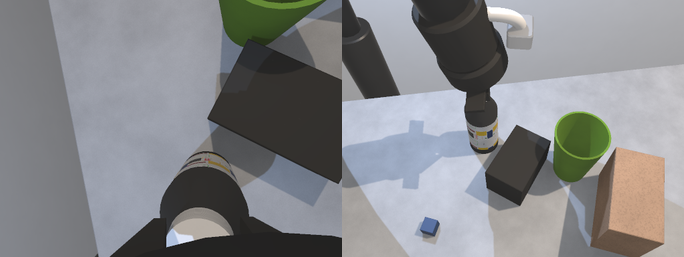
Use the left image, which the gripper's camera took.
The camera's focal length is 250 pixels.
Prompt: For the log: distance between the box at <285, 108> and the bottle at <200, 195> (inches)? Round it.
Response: 4 inches

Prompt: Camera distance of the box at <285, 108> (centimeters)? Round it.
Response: 17 centimeters

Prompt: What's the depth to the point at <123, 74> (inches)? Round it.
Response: 10 inches

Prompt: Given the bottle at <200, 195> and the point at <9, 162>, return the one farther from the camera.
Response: the point at <9, 162>

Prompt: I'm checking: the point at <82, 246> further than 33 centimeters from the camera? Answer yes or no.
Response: yes

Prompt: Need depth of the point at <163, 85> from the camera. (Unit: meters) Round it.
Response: 0.25 meters

